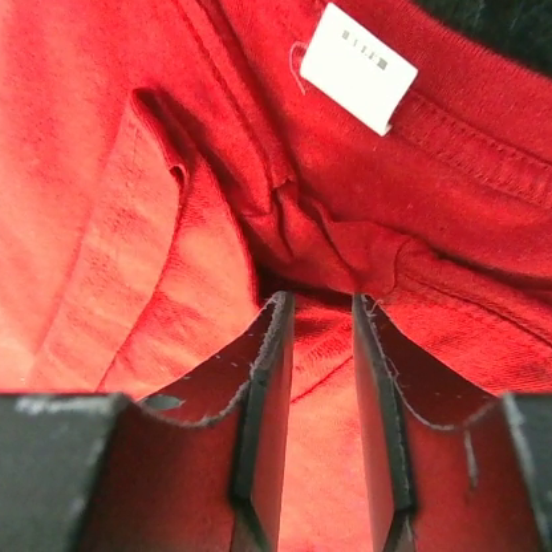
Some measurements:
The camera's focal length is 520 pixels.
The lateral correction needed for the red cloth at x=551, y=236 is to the right.
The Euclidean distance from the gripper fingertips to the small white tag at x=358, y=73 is 6.6 cm.
